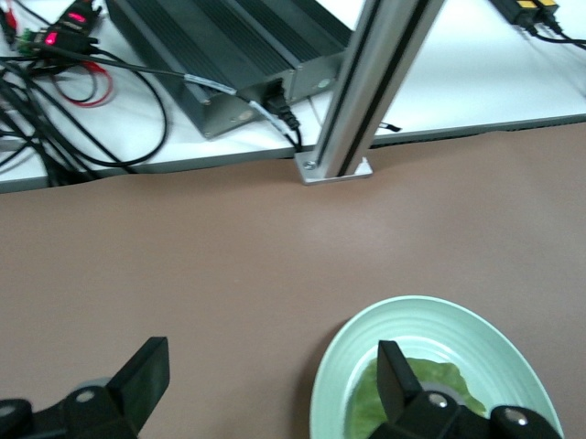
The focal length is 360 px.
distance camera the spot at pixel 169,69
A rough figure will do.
Approx. 0.37 m.

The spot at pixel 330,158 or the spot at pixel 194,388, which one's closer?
The spot at pixel 194,388.

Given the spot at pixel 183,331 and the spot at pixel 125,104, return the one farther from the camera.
The spot at pixel 125,104.

